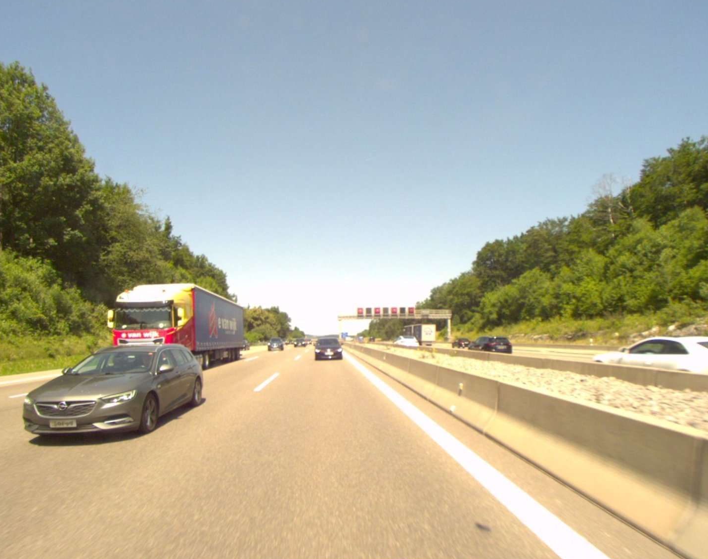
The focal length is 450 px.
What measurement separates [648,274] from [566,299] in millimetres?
14031

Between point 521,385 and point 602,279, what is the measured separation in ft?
192

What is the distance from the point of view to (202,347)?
2067cm

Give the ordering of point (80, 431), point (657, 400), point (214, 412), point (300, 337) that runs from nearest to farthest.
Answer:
point (80, 431) < point (657, 400) < point (214, 412) < point (300, 337)

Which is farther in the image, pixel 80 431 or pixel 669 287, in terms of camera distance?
pixel 669 287

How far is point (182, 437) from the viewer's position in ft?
23.5

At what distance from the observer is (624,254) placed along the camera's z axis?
5749 cm

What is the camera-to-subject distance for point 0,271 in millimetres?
32505

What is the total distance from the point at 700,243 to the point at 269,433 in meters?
50.4

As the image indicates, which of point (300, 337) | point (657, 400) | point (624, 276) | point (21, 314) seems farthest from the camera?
point (300, 337)

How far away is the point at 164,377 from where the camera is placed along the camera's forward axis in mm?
7730

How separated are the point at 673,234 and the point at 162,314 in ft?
176

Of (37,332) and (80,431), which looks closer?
(80,431)

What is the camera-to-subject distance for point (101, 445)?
6649 mm

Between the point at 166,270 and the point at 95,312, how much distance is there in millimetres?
19180

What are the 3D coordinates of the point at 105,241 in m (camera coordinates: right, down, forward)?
(-34.49, -4.94, 60.72)

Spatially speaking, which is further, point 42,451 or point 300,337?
point 300,337

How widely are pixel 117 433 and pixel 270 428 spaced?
2536 millimetres

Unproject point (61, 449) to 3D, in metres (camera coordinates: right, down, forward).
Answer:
(-4.62, 2.66, 6.44)

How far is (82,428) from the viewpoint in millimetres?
6131

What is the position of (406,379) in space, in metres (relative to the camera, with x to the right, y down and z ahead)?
(1.49, 3.05, 13.29)

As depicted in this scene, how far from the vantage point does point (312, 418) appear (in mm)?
8719

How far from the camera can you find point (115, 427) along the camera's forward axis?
6300mm
